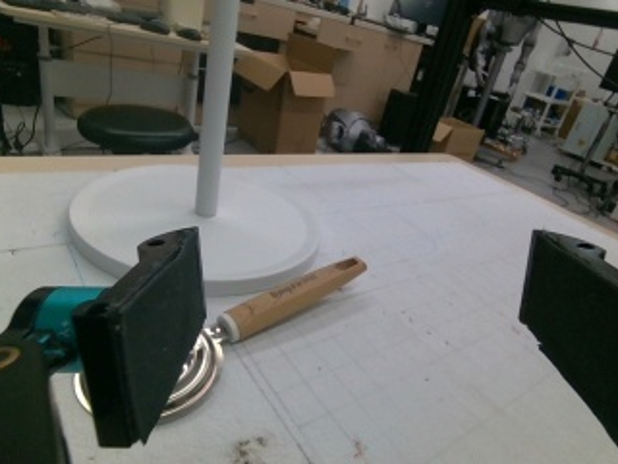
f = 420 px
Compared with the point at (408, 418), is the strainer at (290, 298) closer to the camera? no
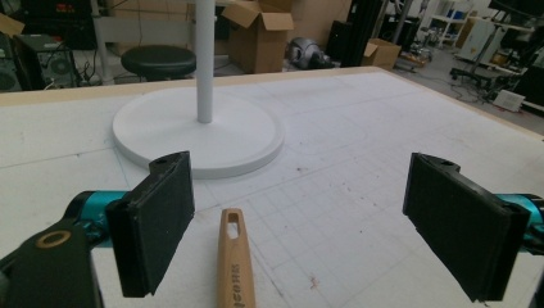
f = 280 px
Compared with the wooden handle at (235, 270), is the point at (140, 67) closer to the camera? no
